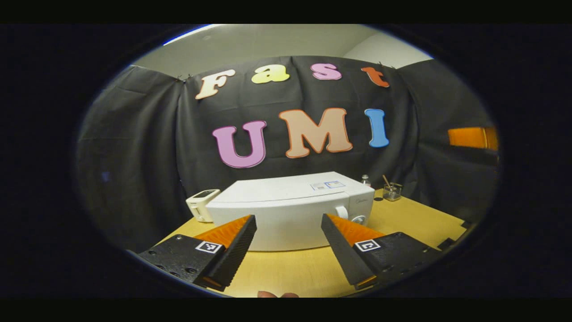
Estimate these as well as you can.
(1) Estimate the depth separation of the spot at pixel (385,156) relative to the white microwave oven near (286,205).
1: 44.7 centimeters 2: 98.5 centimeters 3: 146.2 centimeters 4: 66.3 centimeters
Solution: 1
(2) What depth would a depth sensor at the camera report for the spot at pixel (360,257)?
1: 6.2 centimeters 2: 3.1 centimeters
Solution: 1
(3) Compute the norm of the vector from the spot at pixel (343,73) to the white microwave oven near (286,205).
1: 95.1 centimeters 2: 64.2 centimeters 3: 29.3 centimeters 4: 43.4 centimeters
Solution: 1
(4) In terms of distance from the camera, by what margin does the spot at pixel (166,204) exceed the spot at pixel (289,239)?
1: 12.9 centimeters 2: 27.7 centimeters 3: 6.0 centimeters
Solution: 2
